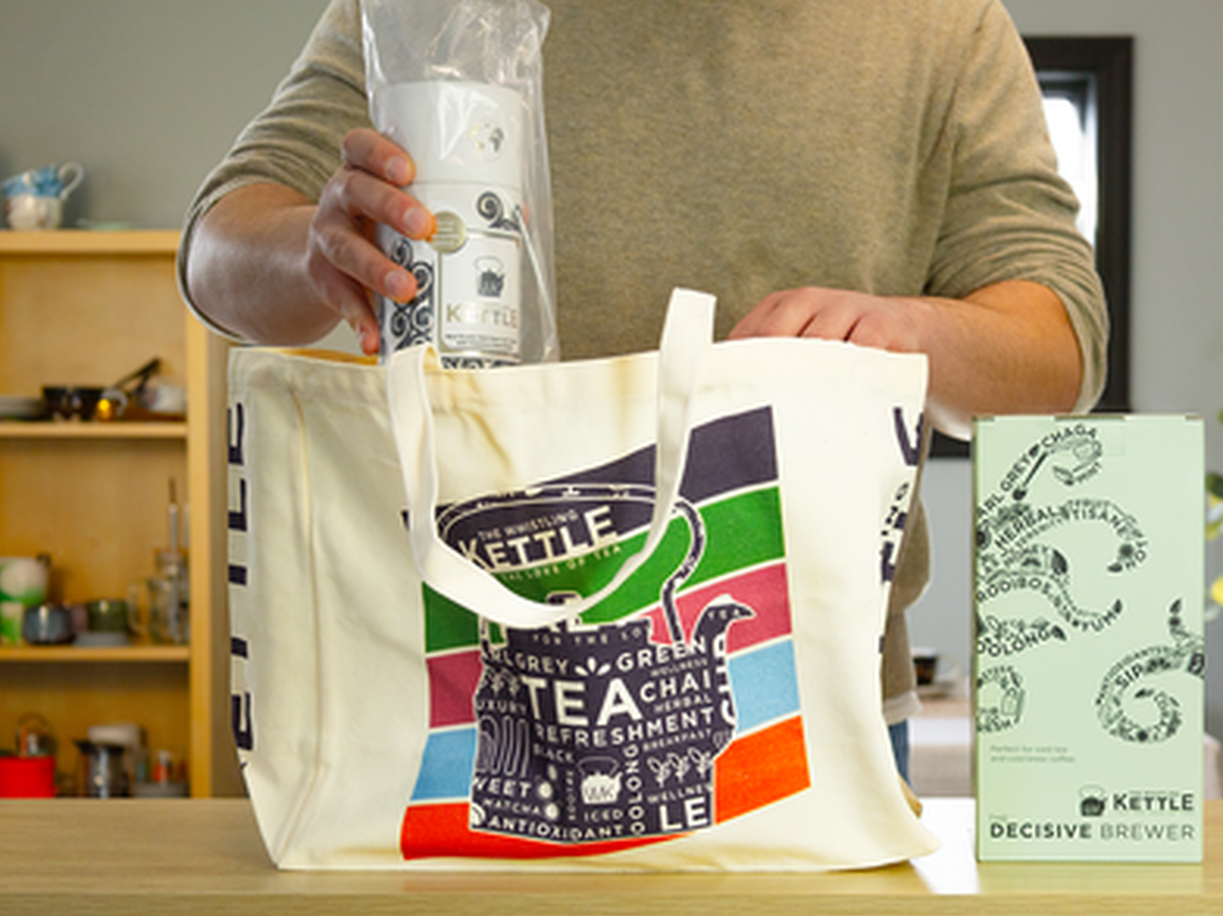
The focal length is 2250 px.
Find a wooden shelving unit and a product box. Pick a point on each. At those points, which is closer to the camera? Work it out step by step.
Wooden shelving unit: at (51, 489), depth ≈ 381.4 cm
Product box: at (1090, 639), depth ≈ 120.3 cm
Depths: 120.3 < 381.4
Closer to the camera: product box
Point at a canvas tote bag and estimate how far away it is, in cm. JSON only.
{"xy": [573, 604], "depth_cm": 109.1}
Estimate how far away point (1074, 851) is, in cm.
121.4
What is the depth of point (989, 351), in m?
1.302
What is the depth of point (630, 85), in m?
1.538
